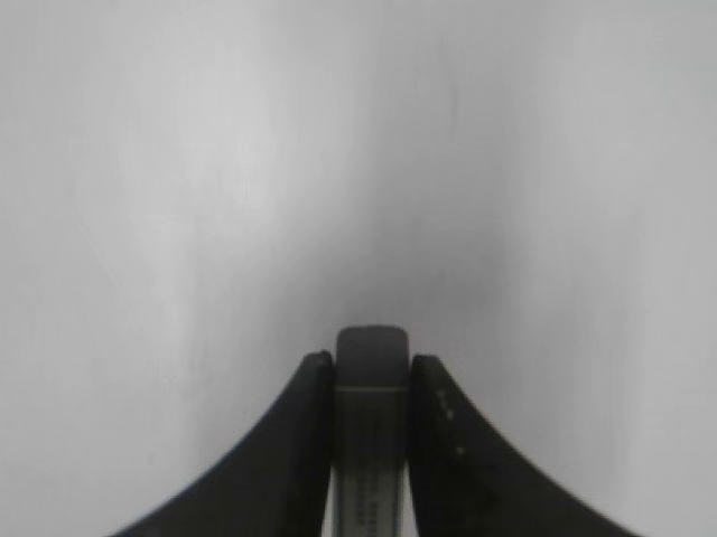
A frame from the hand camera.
Tell me which of pixel 177,35 and the eraser at pixel 372,431 sits nearer to the lens.
The eraser at pixel 372,431
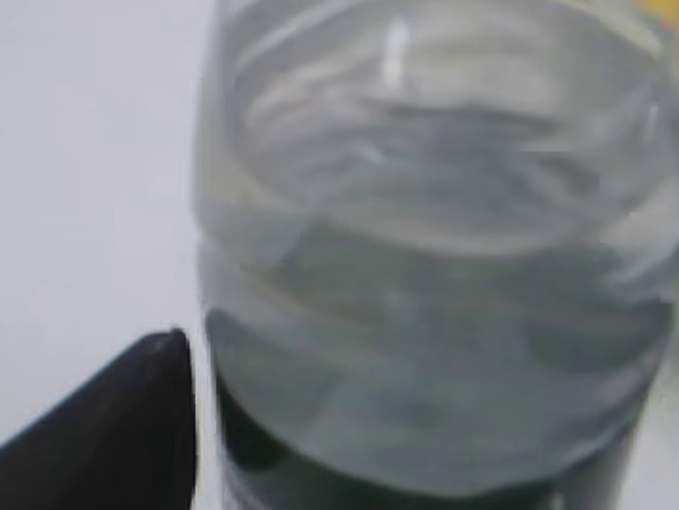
Tell me which of pixel 643,359 and pixel 492,509 sits nearer to the lens.
Pixel 492,509
